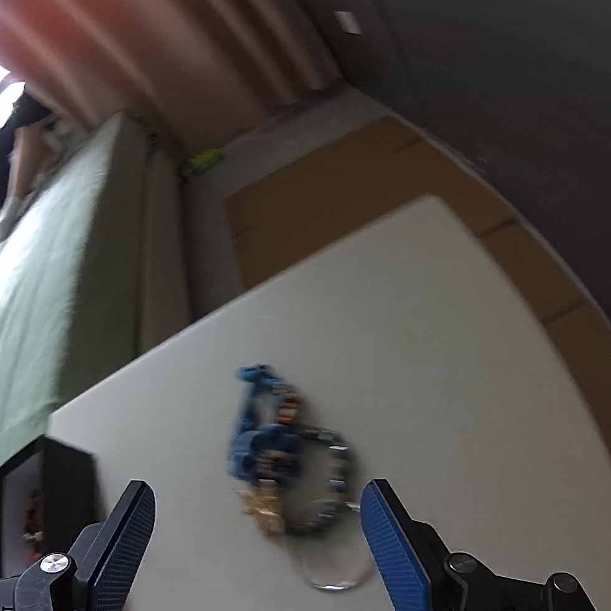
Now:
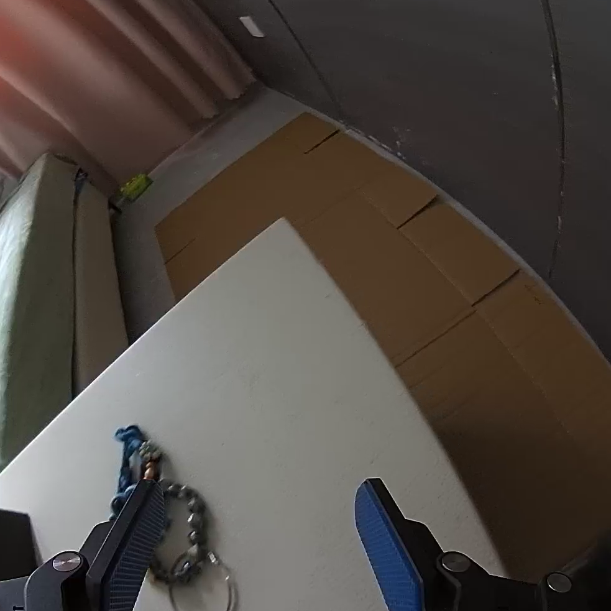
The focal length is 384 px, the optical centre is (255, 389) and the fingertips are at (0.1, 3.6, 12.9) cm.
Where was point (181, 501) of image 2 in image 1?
[320, 446]
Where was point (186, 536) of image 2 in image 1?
[323, 483]
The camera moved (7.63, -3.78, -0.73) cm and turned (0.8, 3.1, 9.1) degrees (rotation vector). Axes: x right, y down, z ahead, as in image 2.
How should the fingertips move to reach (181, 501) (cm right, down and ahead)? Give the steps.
Match in image 1: (320, 446)
Lens distortion: small
Corrected for the turn = (320, 446) rotated by (-0.8, -3.1, -9.1) degrees = (308, 442)
Parallax in x = 308 - 181 = 127 px
Pixels from centre = 308 - 255 = 53 px
Depth = (focal length * move right - pixels from centre * move ahead) / parallax = (384 * 7.63 - 53 * (-0.73)) / 127 = (2929.92 - (-38.69)) / 127 = 2968.61 / 127 = 23.4 cm
Right of the camera ~ -4.7 cm
Down from the camera ~ 7.2 cm
From the fingertips = (right, down, depth) - fingertips = (-4.7, 7.2, 23.4) - (0.1, 3.6, 12.9) = (-4.8, 3.6, 10.5) cm
If I closed now, would that point be between the fingertips? no
